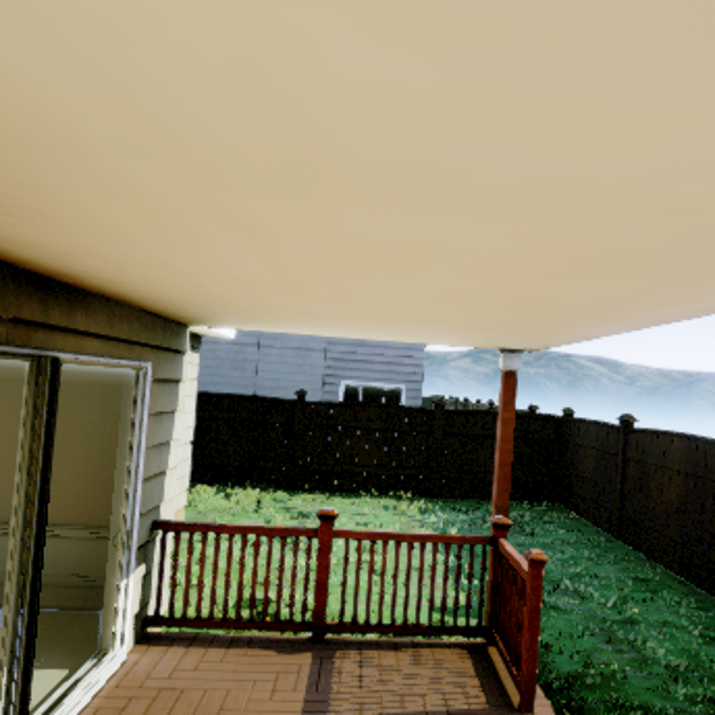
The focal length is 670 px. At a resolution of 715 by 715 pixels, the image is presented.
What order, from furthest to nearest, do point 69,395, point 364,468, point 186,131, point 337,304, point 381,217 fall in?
point 364,468 → point 69,395 → point 337,304 → point 381,217 → point 186,131

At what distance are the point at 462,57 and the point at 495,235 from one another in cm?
95

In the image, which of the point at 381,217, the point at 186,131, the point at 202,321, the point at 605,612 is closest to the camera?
the point at 186,131

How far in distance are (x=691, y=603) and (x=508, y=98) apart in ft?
28.3

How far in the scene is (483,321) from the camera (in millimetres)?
3818

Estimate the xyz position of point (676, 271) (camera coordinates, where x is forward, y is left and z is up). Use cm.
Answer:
(198, -101, 27)

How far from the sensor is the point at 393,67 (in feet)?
2.95

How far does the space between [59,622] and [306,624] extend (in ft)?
6.52

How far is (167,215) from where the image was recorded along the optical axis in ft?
6.25

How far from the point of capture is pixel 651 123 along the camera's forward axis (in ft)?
3.18

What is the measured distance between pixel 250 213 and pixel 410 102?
2.82ft

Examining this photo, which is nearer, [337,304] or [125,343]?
[337,304]

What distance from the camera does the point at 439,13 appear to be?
0.76 metres

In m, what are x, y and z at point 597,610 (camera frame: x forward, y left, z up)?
(7.47, -2.84, -2.96)

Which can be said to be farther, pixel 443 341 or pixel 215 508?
pixel 215 508

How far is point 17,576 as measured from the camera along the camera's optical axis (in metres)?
3.61

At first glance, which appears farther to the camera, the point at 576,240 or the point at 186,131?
the point at 576,240

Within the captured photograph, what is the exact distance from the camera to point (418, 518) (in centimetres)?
1247

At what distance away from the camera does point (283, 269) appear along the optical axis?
8.61 feet

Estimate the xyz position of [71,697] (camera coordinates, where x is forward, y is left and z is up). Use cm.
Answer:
(417, 166, -202)

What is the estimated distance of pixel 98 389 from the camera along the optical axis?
6061mm

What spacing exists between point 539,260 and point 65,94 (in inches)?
53.9

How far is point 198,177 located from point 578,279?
136 centimetres
